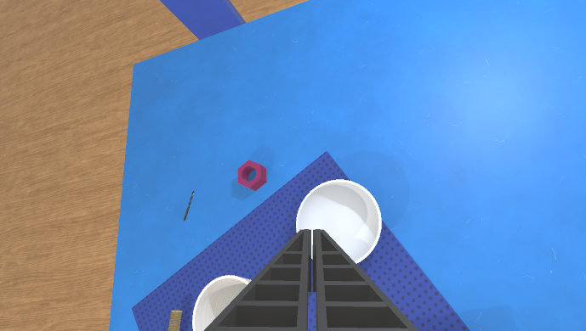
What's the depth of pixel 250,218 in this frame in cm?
52.1 cm.
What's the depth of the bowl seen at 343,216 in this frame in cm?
46.4 cm.
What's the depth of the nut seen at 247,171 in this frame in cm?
53.8 cm.
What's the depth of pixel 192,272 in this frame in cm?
53.1 cm.
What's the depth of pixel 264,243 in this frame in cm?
50.0 cm.
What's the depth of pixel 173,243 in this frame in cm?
56.1 cm.
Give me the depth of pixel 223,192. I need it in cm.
55.4 cm.
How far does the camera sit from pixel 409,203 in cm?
44.1 cm.
